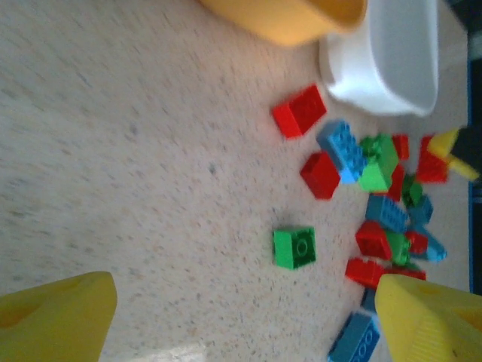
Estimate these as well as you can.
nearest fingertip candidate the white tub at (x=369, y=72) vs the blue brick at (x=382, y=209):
the white tub
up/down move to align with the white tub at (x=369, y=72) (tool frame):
4.1 centimetres up
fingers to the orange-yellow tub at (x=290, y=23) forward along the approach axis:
18.1 centimetres
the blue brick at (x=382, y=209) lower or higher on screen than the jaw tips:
higher
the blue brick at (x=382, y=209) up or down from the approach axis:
down
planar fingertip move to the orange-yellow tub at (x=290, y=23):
3.2 centimetres to the right / 7.9 centimetres up
